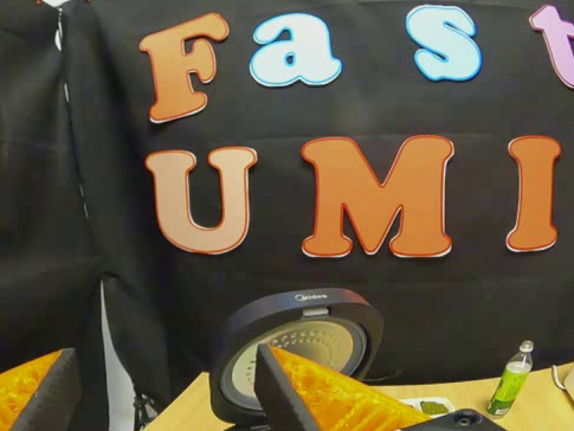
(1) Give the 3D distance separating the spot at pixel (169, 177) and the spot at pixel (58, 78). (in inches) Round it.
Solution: 22
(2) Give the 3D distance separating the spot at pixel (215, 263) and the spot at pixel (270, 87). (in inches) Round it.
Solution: 22
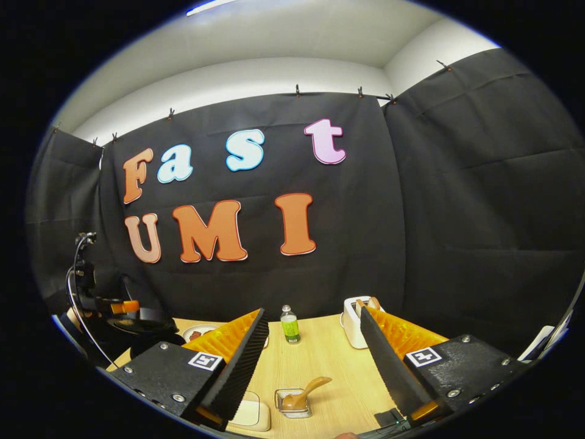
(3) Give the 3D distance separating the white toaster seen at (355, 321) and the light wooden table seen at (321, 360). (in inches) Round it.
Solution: 8
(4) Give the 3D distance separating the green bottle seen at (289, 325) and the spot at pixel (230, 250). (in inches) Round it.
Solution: 18
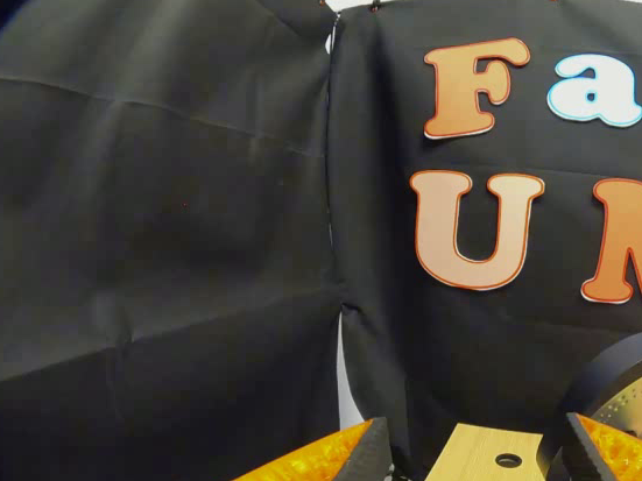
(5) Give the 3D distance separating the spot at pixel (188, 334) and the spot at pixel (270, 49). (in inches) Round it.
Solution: 29
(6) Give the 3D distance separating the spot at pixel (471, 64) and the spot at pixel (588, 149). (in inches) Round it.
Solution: 16
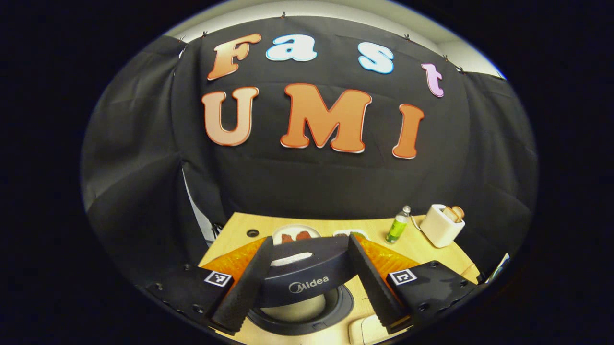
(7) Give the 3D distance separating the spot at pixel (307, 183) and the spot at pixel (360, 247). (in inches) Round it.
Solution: 24
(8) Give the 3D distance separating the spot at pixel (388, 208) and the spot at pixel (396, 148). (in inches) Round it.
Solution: 15
